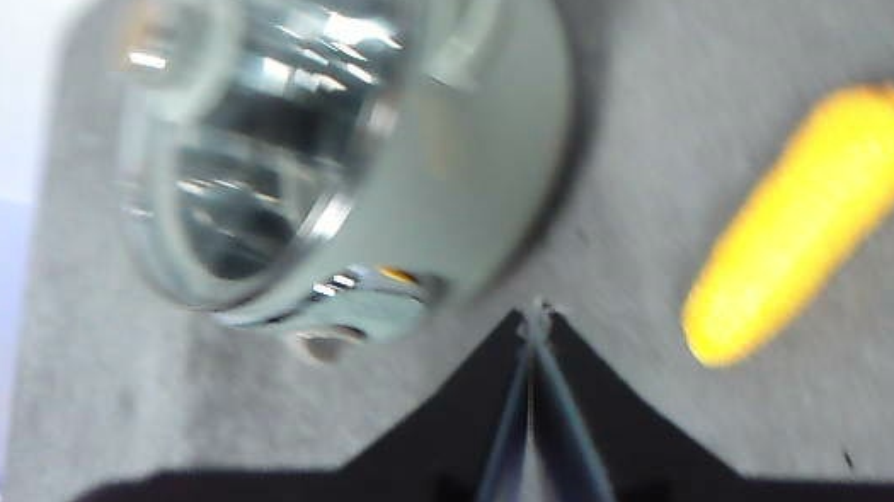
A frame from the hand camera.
- lateral correction for the lid: 162mm to the left
- lateral move to align with the yellow corn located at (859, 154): 123mm to the right
